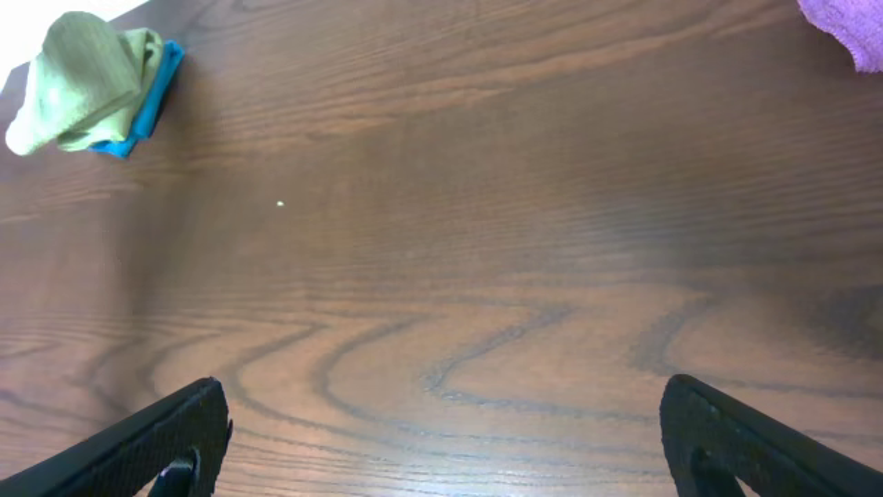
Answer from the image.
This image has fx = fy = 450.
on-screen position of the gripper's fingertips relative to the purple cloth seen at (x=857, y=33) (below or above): below
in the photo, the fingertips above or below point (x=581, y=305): below
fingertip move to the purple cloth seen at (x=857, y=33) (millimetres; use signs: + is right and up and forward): [239, 76, 213]
